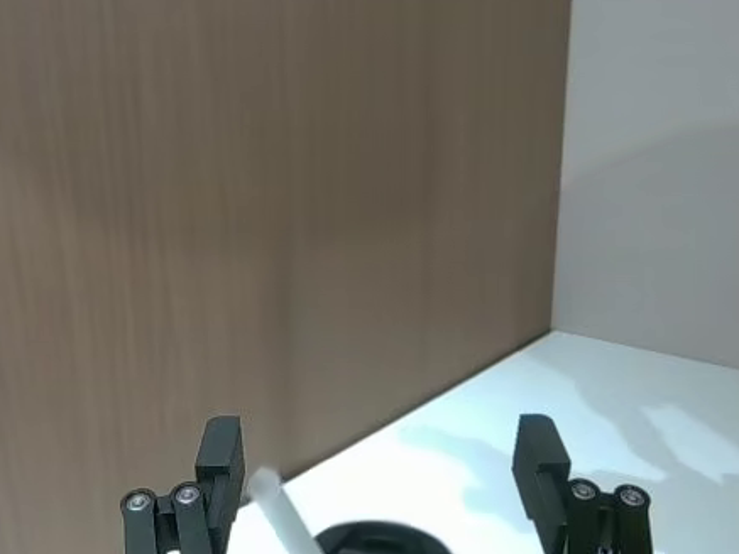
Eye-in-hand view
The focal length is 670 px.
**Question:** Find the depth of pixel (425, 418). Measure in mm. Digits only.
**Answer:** 613

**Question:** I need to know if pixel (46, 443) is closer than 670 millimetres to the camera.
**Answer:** Yes

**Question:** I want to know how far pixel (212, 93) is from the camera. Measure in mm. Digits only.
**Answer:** 396

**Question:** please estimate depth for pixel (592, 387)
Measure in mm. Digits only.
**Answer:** 692

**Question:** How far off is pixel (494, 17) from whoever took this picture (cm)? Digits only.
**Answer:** 63.0

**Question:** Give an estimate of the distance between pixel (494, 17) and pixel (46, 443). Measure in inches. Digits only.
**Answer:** 20.6

